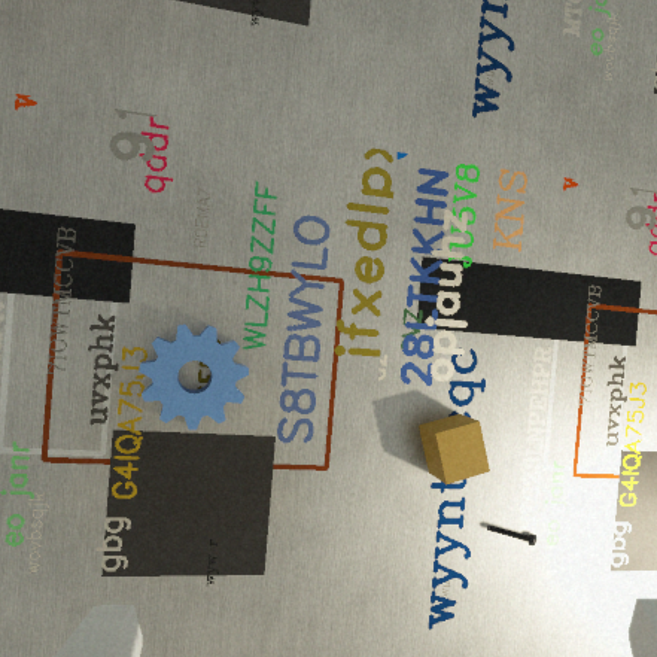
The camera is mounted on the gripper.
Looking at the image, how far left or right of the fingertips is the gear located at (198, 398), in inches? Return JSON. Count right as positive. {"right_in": -3.1}
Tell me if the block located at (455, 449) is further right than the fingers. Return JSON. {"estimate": true}
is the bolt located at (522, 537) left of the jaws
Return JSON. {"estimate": false}
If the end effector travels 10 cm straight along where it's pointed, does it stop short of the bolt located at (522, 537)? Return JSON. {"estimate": true}
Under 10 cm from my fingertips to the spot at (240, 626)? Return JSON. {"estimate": false}
